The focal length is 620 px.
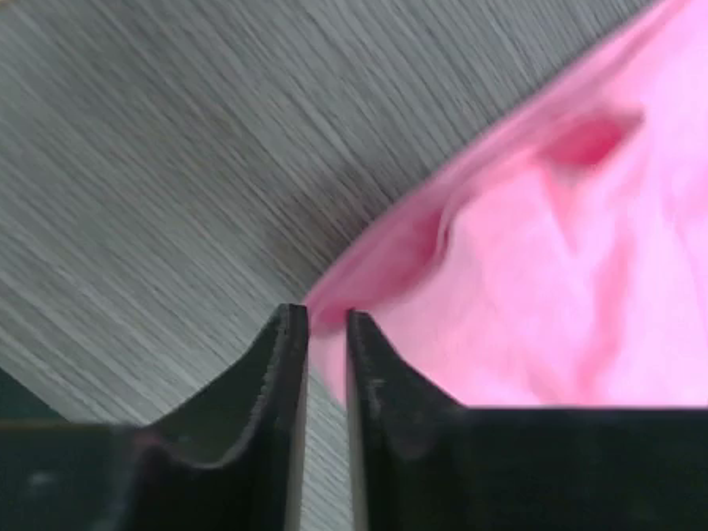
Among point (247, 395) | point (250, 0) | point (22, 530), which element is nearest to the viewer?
point (22, 530)

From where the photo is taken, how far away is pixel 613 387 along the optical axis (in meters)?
0.226

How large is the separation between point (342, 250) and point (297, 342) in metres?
0.073

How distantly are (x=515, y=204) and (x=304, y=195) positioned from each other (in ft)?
0.220

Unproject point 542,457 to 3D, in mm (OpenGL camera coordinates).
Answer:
(10, -10, -34)

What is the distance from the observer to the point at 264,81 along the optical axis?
0.171 meters

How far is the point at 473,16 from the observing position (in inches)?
7.07

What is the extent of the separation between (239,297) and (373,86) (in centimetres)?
7.5

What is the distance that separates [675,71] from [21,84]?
0.197 m

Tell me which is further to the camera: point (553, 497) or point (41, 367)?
point (41, 367)

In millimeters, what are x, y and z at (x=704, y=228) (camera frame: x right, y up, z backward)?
(125, 13, -223)

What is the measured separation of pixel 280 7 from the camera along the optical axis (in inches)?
6.51

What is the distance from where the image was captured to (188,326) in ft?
0.619

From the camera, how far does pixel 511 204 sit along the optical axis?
19.7 centimetres

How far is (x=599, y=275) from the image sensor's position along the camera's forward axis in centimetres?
21.0

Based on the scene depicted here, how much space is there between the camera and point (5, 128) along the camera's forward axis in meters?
0.158

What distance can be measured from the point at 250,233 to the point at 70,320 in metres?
0.058

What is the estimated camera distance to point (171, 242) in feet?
0.587

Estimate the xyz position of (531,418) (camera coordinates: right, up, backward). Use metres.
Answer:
(0.010, -0.009, -0.036)

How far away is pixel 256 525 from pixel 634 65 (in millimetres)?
191

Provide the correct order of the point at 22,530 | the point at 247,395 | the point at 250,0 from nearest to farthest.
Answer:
the point at 22,530 < the point at 247,395 < the point at 250,0

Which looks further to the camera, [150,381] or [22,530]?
[150,381]

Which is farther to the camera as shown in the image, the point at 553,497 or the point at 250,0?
the point at 250,0
